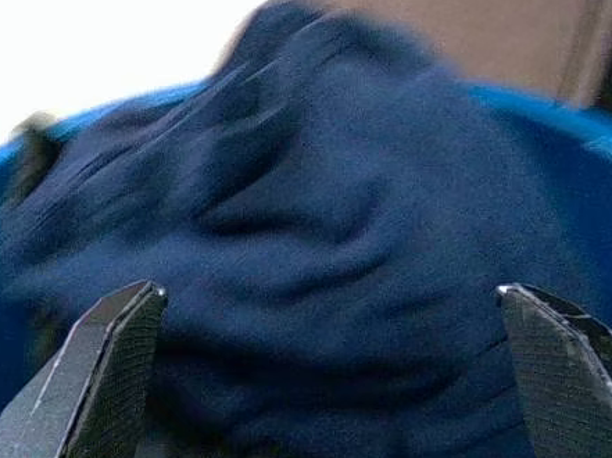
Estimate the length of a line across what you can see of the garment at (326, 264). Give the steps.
Actual size ≈ 16.7 cm
Edges: (211, 430), (456, 80)
Apparent size = √((456 - 211)² + (430 - 80)²) = 427 px
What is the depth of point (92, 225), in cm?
19.0
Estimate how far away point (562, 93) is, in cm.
47.4
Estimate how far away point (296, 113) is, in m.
0.19
